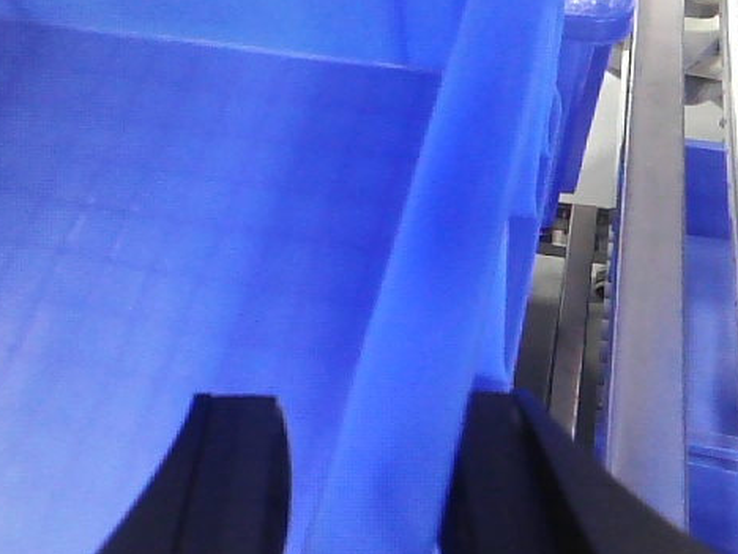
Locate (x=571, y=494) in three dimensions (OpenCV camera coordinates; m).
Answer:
(0.022, 0.023, 0.085)

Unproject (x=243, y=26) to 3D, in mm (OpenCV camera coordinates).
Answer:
(-54, -108, 327)

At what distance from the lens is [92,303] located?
300 millimetres

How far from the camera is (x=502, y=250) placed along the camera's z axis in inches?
5.30

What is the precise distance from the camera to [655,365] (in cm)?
38.9

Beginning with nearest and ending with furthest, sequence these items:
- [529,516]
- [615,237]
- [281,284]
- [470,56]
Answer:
[529,516], [470,56], [281,284], [615,237]

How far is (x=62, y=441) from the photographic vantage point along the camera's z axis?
0.276 metres

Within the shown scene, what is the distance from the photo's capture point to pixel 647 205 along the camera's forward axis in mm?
468

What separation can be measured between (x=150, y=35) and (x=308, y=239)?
0.133m

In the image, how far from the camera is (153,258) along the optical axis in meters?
0.306

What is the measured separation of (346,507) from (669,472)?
289 millimetres

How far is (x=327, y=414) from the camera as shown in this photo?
30.2cm

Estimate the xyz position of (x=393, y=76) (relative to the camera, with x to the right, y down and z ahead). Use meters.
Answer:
(0.011, -0.089, 0.342)

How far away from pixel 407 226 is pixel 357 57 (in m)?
0.233

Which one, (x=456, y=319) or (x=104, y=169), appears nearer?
(x=456, y=319)

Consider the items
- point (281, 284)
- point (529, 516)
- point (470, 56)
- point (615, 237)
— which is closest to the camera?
point (529, 516)

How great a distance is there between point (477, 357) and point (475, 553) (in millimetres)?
33

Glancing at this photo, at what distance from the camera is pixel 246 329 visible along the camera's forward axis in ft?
0.945

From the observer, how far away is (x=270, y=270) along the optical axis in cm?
29.9

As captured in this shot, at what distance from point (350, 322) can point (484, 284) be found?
0.611 ft

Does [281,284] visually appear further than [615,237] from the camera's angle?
No

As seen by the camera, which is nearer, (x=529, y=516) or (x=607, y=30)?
(x=529, y=516)

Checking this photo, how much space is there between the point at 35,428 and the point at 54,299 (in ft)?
0.168
